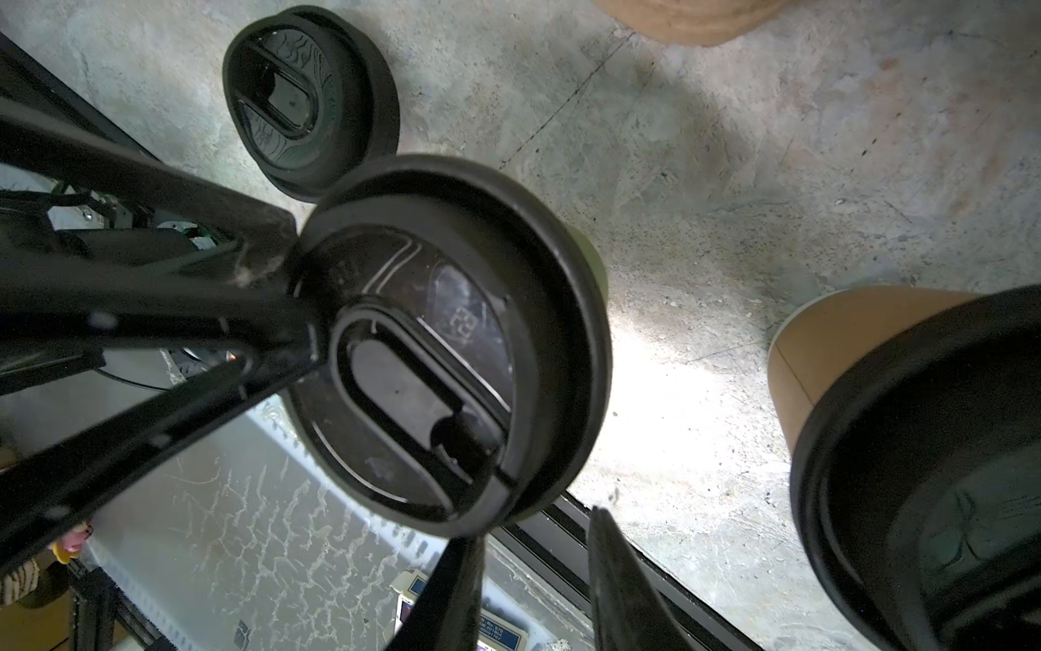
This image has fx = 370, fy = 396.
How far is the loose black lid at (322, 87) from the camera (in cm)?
19.1
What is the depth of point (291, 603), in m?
0.327
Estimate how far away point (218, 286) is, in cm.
6.9
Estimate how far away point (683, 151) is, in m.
0.158
